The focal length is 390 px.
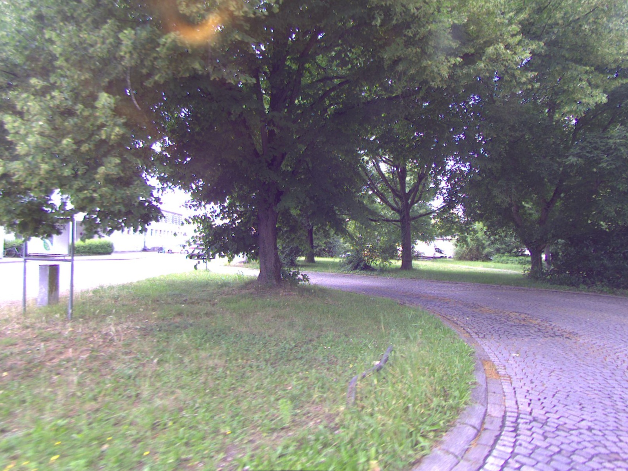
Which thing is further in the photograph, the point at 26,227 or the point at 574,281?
the point at 574,281

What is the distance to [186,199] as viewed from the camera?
37.8 feet

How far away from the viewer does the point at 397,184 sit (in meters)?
24.1

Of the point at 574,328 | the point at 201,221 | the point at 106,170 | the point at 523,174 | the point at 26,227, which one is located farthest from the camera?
the point at 523,174

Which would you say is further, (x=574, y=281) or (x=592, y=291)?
(x=574, y=281)

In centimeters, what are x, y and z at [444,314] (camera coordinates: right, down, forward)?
(275, 161, 832)

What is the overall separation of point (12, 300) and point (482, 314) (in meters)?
9.80

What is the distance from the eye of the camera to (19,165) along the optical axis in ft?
13.3

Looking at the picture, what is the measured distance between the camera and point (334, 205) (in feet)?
32.1

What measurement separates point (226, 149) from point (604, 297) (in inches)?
410

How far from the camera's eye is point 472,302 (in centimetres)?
1000

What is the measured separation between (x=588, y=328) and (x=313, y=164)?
22.7 feet

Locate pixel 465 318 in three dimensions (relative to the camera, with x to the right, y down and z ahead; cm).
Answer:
(302, 161, 792)

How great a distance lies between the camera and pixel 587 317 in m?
7.95

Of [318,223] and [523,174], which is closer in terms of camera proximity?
[318,223]

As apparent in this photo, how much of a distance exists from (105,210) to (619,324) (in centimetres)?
881

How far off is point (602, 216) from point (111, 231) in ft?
48.0

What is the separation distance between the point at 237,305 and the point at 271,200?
3827 mm

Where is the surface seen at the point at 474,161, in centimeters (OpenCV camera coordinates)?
(491, -217, 1215)

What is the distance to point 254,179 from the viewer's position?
31.8 feet

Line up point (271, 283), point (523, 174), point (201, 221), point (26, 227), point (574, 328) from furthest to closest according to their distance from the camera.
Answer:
point (523, 174) > point (201, 221) > point (271, 283) > point (574, 328) > point (26, 227)

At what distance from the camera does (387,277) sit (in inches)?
654

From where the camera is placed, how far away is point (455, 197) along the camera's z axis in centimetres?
1795
